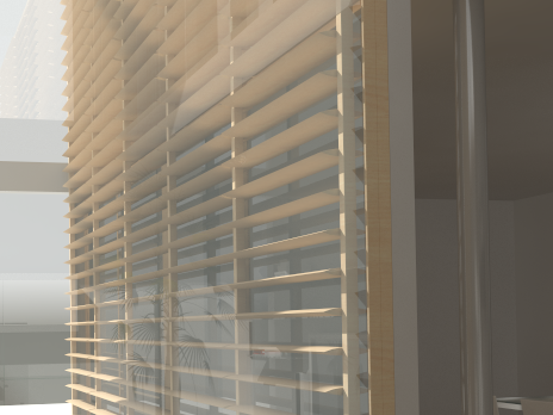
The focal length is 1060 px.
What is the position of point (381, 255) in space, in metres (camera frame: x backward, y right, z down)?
(-4.05, 0.40, 0.19)

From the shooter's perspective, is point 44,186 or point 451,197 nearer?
point 44,186

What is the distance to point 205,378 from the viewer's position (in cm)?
376

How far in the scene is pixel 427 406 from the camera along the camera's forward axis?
11.8 m

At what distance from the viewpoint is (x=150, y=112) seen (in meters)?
3.80

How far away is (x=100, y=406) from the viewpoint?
3620 millimetres

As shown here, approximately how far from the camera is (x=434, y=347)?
1192cm

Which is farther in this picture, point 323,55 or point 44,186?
point 323,55

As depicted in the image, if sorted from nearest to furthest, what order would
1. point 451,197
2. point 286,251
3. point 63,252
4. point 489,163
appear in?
point 63,252
point 286,251
point 489,163
point 451,197

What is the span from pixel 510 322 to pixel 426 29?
769 cm

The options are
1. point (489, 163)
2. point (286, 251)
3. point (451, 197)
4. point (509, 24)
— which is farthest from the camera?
point (451, 197)

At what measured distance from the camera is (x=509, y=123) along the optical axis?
7.64m

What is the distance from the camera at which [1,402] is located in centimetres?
351

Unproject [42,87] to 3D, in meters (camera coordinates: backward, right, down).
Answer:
(-3.68, -0.81, -0.41)

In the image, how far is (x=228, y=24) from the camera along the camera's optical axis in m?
3.94

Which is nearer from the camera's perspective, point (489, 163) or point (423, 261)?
point (489, 163)

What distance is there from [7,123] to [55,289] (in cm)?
59

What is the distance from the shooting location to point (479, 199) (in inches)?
163

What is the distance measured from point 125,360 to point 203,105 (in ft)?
3.16

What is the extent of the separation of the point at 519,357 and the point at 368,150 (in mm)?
8725

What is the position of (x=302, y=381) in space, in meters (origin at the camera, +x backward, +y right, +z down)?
(-3.88, 0.10, 0.64)

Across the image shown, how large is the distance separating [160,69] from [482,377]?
1679 mm

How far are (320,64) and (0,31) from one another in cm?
118
